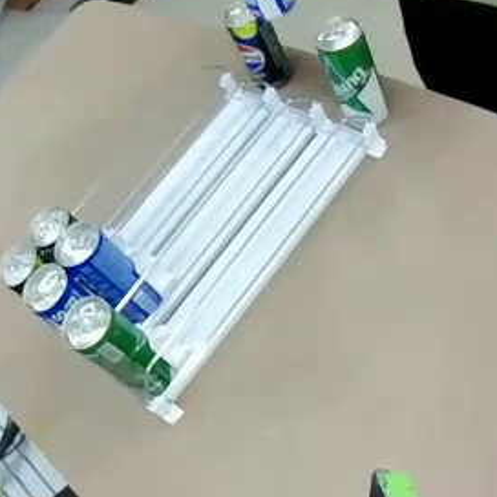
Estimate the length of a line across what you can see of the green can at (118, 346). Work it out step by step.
True span ~ 4.7 cm
Edge pixels: (104, 368), (133, 325)
Span in the image = sqrt((133 - 104)**2 + (368 - 325)**2) = 52 px
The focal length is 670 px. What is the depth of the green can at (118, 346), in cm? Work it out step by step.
Depth = focal length * true span / span in the image = 670 * 4.7 / 52 = 60.6 cm
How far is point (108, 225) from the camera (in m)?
0.83
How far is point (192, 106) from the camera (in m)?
0.87
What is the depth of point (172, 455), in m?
0.65
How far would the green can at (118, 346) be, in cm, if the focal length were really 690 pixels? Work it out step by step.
Depth = focal length * true span / span in the image = 690 * 4.7 / 52 = 62.4 cm
